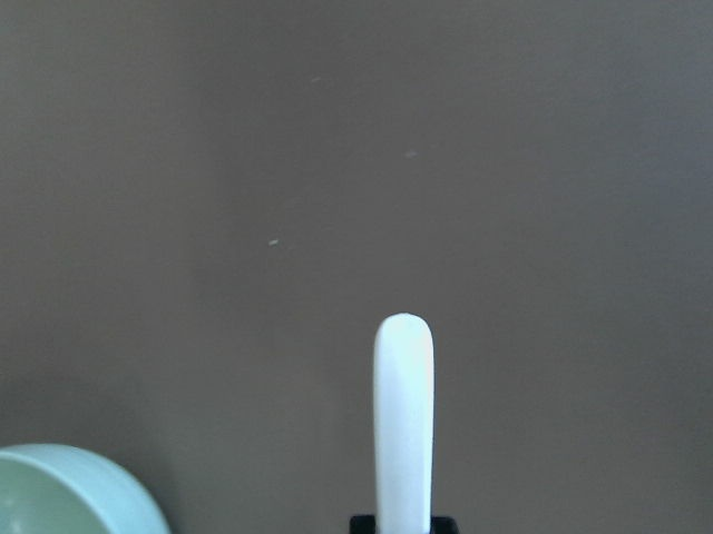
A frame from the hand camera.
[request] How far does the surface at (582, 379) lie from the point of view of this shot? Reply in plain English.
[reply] Looking through the camera, the surface at (582, 379) is about 21.1 cm away.
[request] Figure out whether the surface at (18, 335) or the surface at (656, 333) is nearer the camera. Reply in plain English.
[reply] For the surface at (656, 333) versus the surface at (18, 335), closer to the camera is the surface at (656, 333).
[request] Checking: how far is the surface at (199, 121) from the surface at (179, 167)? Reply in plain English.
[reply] The surface at (199, 121) and the surface at (179, 167) are 2.5 cm apart.
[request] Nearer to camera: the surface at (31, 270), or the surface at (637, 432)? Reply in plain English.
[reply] Comparing the surface at (31, 270) with the surface at (637, 432), the nearer to the camera is the surface at (637, 432).
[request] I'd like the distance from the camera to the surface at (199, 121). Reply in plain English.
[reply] From where the picture was taken, the surface at (199, 121) is about 25.6 cm away.
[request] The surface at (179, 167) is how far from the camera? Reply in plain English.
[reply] Relative to the camera, the surface at (179, 167) sits at a depth of 25.9 cm.
